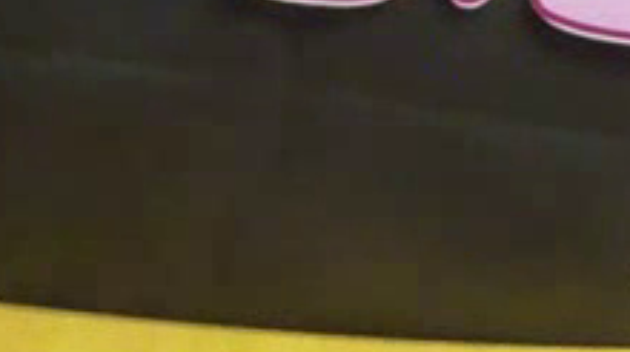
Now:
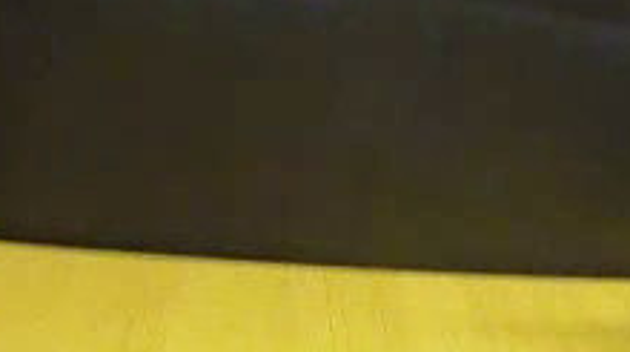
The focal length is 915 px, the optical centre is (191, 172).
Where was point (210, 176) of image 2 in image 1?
[76, 239]
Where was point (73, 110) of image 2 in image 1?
out of view
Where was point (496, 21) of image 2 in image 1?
[336, 105]
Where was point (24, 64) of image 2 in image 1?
out of view
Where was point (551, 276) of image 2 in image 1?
[398, 337]
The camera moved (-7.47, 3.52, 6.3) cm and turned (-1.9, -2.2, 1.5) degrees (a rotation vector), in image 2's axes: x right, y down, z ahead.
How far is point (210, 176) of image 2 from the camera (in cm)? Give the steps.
Same point in image 1: (76, 239)
Lens distortion: too large to triangulate
Depth by eye: about 65.0 cm
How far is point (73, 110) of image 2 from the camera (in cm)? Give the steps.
Same point in image 1: out of view, so can't triangulate
Depth by eye: about 63.1 cm
